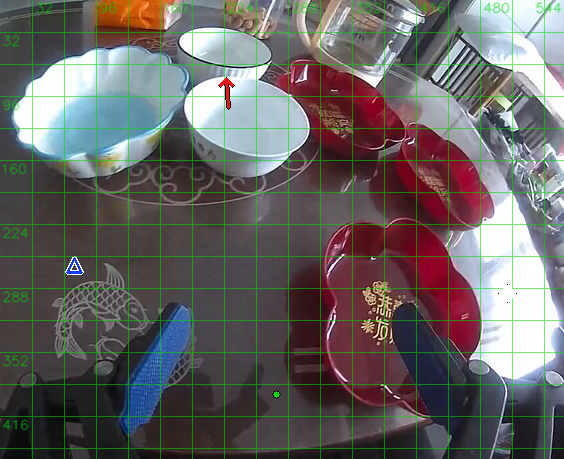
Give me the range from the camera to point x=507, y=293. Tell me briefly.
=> The depth at point x=507, y=293 is 32.7 centimeters.
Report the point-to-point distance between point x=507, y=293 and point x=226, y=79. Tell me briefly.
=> Straight-line distance, point x=507, y=293 to point x=226, y=79: 45.3 centimeters.
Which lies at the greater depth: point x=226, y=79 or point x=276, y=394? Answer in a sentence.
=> Of point x=226, y=79 and point x=276, y=394, the one with the larger depth is point x=226, y=79.
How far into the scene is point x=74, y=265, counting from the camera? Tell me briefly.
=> The image puts point x=74, y=265 at a depth of 18.2 centimeters.
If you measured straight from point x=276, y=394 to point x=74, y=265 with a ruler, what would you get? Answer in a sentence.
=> The real-world distance between point x=276, y=394 and point x=74, y=265 is approximately 17.7 centimeters.
